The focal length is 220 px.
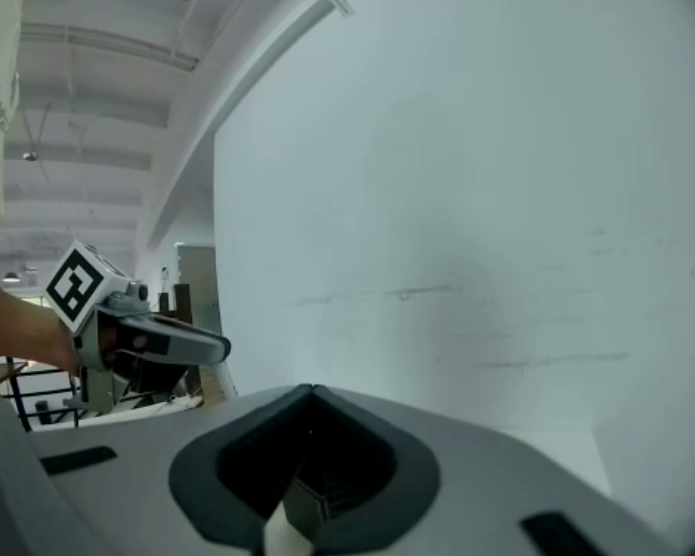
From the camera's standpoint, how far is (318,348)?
24.35 inches

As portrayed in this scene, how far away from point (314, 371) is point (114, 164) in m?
4.286

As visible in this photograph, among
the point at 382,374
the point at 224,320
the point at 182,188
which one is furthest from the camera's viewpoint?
the point at 182,188

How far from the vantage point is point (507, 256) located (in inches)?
13.99

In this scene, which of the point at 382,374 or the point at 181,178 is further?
the point at 181,178

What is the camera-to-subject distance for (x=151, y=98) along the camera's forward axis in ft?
5.417

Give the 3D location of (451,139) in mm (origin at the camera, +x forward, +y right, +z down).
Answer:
(399, 216, -274)

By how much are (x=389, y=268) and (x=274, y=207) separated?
1.557 feet

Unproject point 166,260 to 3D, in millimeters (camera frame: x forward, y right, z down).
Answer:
(3225, -3239, -329)

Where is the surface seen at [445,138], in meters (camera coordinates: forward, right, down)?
(0.406, 0.207, -0.281)

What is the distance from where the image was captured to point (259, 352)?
0.807 meters

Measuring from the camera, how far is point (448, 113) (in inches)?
15.55

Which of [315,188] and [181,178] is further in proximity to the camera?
[181,178]

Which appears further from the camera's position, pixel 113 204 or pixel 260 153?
pixel 113 204

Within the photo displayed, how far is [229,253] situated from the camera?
0.935 metres

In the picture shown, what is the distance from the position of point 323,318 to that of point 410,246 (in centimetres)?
30.2

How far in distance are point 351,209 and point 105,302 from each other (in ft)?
1.676

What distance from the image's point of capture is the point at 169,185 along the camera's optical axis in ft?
5.234

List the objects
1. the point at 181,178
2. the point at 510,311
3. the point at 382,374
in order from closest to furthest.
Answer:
the point at 510,311
the point at 382,374
the point at 181,178

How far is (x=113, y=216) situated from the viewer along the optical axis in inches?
122.35

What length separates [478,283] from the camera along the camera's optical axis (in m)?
0.387

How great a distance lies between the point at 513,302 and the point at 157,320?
0.520 metres

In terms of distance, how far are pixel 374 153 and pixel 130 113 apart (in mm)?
3454
